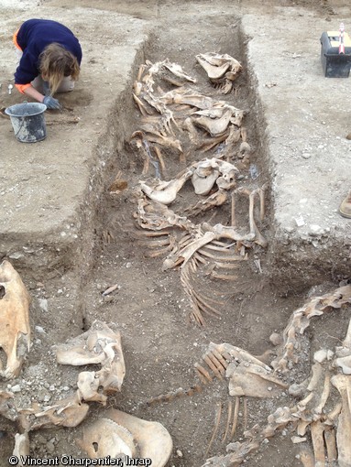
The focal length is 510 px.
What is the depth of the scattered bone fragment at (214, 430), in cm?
298.8
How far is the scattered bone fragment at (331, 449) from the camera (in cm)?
239.6
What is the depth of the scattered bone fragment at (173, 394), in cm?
319.1
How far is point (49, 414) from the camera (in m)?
2.76
